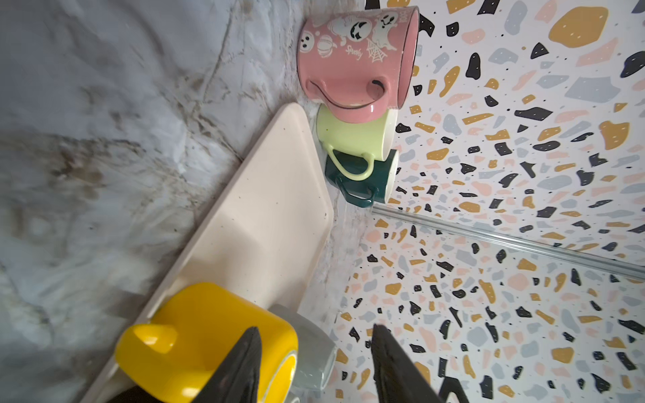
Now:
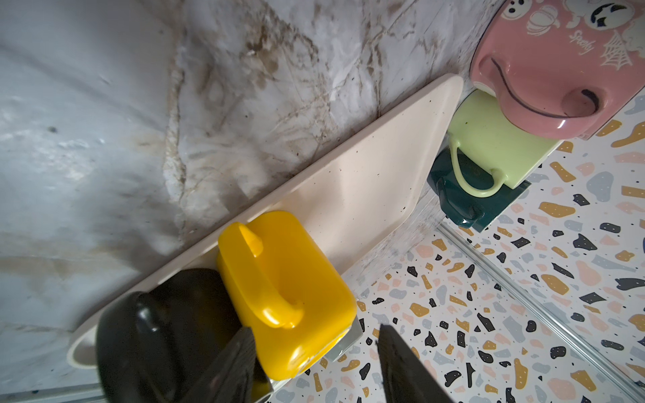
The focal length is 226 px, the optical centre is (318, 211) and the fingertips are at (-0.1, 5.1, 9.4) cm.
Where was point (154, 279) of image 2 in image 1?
out of view
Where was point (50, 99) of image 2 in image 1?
out of view
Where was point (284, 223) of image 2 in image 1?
[197, 295]
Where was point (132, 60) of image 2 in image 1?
out of view
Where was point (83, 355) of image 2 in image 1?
out of view
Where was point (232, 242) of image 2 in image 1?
[131, 352]
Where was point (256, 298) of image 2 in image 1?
[173, 391]
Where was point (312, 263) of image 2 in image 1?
[241, 319]
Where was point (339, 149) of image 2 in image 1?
[216, 205]
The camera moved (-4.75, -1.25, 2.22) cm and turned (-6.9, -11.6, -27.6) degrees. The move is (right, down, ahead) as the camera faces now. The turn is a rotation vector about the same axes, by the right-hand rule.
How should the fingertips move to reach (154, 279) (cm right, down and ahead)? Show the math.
Match in image 1: out of view, so can't triangulate
Depth by eye ~ 14.8 cm
Right of the camera ~ -10.8 cm
Down from the camera ~ 4.1 cm
From the fingertips = (right, down, depth) - fingertips = (-10.8, 4.1, 14.8) - (-0.1, 5.1, 9.4) = (-10.7, -1.0, 5.4) cm
Between the fingers? no
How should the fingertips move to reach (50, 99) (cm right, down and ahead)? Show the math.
Match in image 1: out of view, so can't triangulate
Depth by eye ~ 7.8 cm
Right of the camera ~ -9.3 cm
Down from the camera ~ -3.7 cm
From the fingertips = (right, down, depth) - fingertips = (-9.3, -3.7, 7.8) - (-0.1, 5.1, 9.4) = (-9.2, -8.8, -1.6) cm
Between the fingers? no
